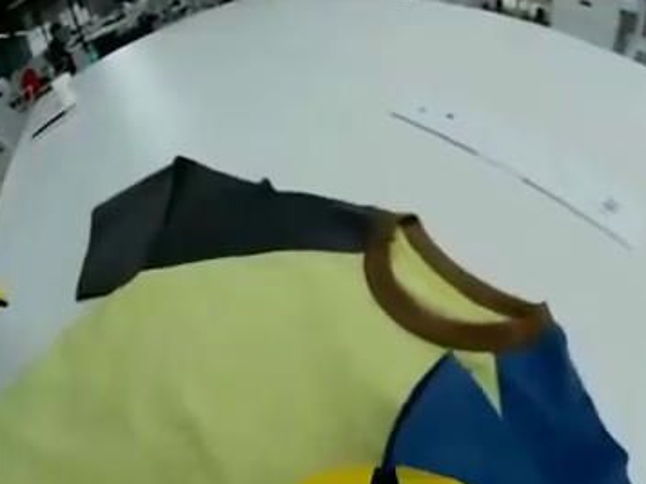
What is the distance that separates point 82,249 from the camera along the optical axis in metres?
0.356

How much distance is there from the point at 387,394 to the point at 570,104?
447 millimetres

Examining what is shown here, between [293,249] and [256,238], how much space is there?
36 millimetres

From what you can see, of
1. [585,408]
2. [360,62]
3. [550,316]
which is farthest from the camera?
[360,62]

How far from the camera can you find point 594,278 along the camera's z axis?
22.2 cm

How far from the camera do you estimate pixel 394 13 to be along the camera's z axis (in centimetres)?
83.0

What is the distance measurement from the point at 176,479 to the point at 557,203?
0.345 metres

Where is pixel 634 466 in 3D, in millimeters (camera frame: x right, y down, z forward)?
(167, 119, 130)

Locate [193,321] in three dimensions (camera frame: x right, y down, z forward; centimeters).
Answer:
(-9.2, 5.4, 25.5)

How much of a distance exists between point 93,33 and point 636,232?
5864mm

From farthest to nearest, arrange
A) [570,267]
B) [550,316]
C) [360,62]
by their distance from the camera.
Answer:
1. [360,62]
2. [570,267]
3. [550,316]

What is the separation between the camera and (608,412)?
0.157 m

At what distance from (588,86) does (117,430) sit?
2.273ft

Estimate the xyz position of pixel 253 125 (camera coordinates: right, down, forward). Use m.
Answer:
(-0.089, -0.145, 0.459)

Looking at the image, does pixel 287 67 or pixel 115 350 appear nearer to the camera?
pixel 115 350

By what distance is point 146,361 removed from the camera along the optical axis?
9.43 inches

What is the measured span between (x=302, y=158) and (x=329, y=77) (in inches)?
8.95

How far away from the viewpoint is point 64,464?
0.625ft

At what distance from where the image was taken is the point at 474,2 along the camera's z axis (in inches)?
88.52

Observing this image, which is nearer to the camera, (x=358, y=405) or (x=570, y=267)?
(x=358, y=405)

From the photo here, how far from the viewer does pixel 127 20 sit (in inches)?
165.18

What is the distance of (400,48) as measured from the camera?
23.89 inches

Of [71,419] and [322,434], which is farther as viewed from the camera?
[71,419]
